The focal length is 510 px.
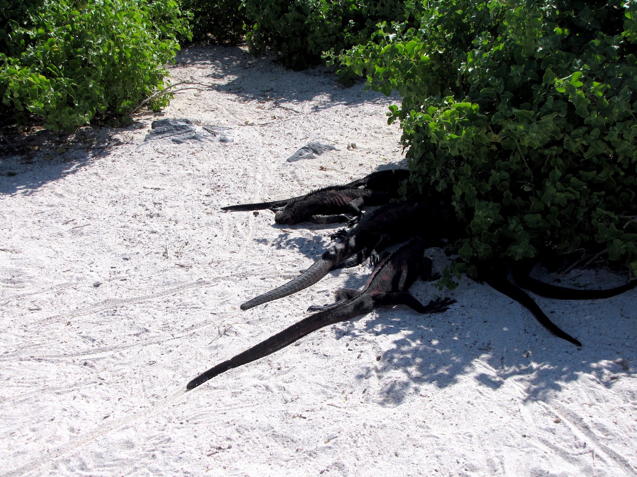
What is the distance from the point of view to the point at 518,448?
95.8 inches

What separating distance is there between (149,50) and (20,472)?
604 cm

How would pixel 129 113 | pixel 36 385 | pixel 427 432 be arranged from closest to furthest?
pixel 427 432
pixel 36 385
pixel 129 113

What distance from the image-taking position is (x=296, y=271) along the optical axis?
436 cm

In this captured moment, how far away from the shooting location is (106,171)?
20.6 feet

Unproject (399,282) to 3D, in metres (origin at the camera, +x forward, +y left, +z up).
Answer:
(4.02, -0.64, -0.35)

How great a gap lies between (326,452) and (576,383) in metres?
1.45

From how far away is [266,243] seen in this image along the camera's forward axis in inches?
191

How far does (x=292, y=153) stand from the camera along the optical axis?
682 centimetres

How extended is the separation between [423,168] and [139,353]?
2965 millimetres

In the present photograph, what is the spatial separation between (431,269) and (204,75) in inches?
283

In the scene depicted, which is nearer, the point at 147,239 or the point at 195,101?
the point at 147,239

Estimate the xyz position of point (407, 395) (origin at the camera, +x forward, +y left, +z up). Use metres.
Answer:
(2.86, -0.50, -0.88)

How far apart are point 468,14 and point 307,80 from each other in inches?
222

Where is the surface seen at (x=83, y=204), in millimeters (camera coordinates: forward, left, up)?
(5523, 2558, 374)

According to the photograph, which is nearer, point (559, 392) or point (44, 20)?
point (559, 392)

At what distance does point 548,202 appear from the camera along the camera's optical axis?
139 inches

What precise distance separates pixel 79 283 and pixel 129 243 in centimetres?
72

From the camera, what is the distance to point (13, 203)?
551 cm

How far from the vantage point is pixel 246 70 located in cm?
1010

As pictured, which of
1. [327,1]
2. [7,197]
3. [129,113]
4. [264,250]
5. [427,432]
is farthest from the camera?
[327,1]

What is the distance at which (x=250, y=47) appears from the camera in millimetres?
10383

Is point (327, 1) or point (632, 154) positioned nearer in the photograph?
point (632, 154)
